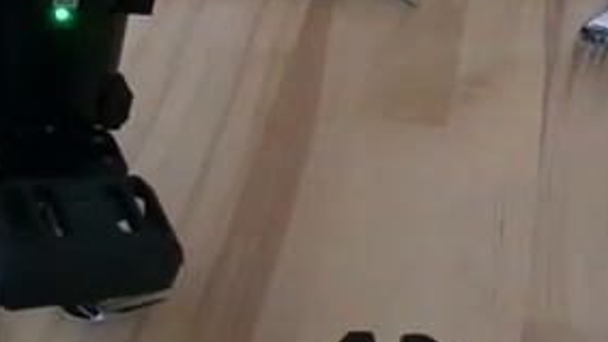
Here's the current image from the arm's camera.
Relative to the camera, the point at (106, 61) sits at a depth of 9.4 in.
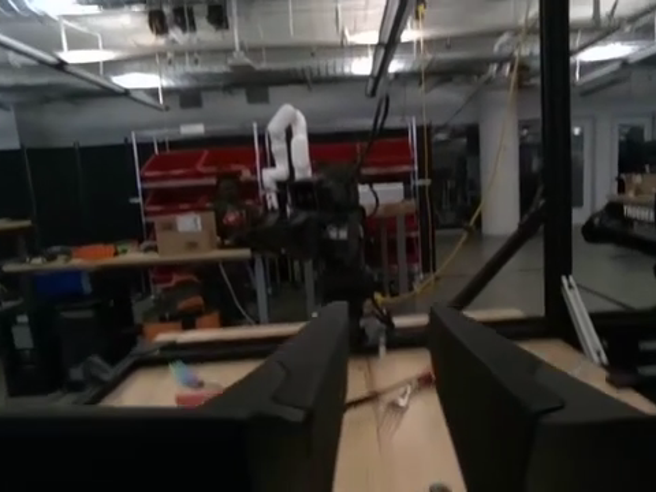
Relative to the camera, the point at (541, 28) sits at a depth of 26.7 in.
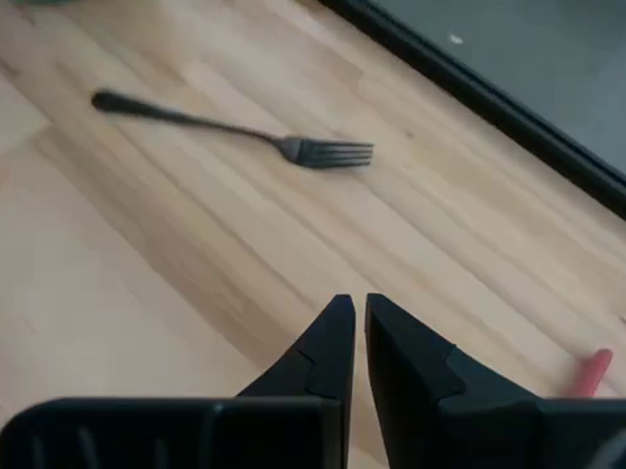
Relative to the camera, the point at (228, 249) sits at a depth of 10.8 in.
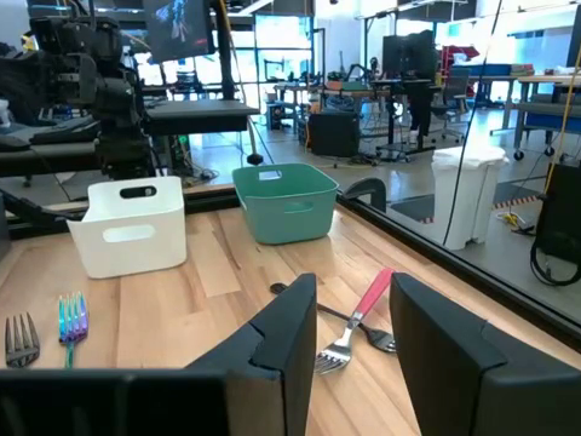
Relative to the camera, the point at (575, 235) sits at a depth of 80.6 in.
